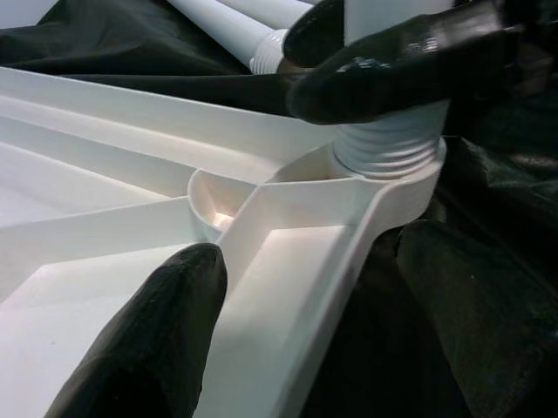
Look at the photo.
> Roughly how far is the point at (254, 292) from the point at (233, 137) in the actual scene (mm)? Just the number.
105
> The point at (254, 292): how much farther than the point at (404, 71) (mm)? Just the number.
39
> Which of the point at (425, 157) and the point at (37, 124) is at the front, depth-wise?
point at (425, 157)
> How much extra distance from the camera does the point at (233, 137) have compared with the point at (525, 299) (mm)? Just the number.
152
